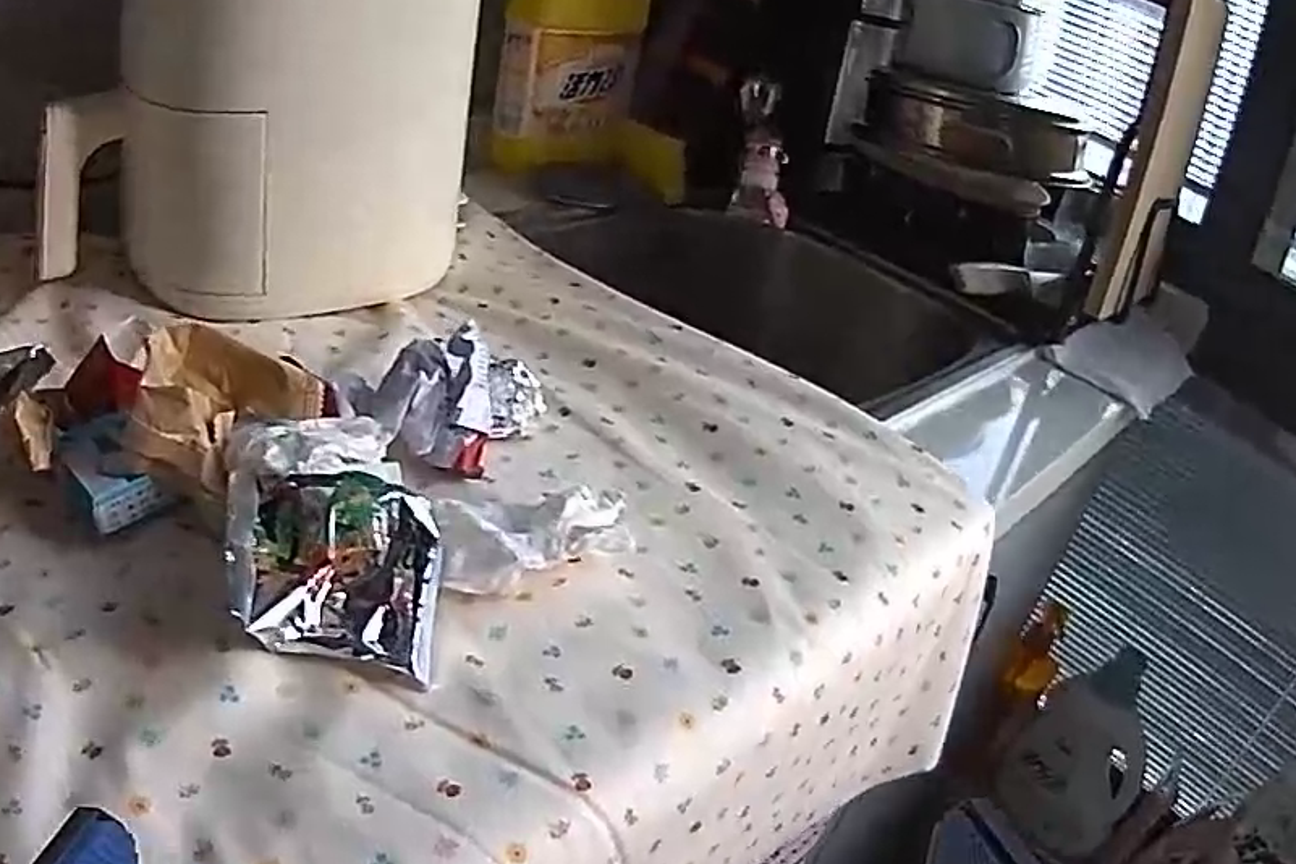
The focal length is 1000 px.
Determine whether the shiny foil wrapper at <335, 555> is wider than 20 centimetres.
=> no
In terms of depth, which comes first from the camera: the shiny foil wrapper at <335, 555> or the cream air fryer? Answer in a sentence.
=> Comparing the shiny foil wrapper at <335, 555> and the cream air fryer, the smaller distance from the camera belongs to the shiny foil wrapper.
Any idea how far the shiny foil wrapper at <335, 555> is from the cream air fryer at <300, 29>? Answer in a sentence.
=> The estimated distance from the cream air fryer at <300, 29> to the shiny foil wrapper at <335, 555> is 29.8 centimetres.
